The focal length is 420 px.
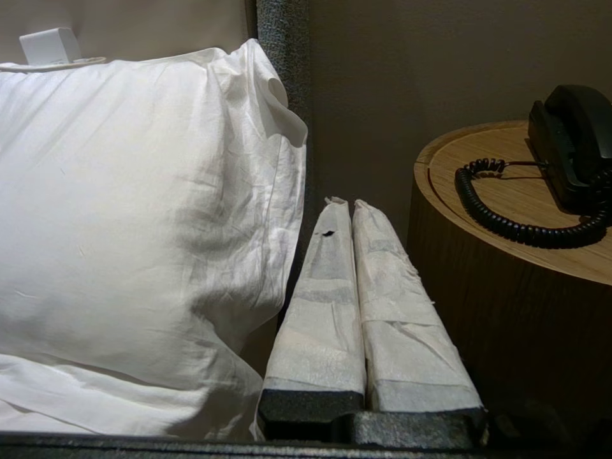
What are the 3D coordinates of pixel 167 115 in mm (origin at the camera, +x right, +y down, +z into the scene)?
(-130, -107, 400)

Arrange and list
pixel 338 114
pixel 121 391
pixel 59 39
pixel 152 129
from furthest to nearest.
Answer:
pixel 338 114 > pixel 59 39 > pixel 152 129 > pixel 121 391

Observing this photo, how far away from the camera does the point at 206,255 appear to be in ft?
1.096

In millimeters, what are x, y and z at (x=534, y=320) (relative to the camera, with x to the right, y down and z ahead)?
(202, 80, 365)

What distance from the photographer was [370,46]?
0.674 m

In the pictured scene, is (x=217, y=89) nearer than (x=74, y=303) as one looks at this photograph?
No

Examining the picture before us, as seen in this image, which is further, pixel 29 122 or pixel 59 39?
pixel 59 39

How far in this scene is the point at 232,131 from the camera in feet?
1.389

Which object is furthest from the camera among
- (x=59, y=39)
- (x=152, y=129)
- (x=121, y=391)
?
(x=59, y=39)

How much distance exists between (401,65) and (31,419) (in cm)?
66.0

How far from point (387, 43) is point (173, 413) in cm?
61.3

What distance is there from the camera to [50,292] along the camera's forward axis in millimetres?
286

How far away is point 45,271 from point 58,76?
257mm

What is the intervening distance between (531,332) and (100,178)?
394 mm

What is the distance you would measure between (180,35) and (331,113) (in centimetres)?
29.9

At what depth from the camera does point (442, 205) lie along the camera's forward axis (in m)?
0.426

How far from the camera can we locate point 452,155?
1.749 ft

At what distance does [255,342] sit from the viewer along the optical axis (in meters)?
0.409

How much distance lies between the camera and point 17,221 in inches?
12.29

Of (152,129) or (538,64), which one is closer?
(152,129)

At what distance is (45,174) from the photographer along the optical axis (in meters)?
0.342

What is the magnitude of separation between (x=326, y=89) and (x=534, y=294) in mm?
492

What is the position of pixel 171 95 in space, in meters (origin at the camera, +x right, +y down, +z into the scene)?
(-0.132, -0.132, 0.420)
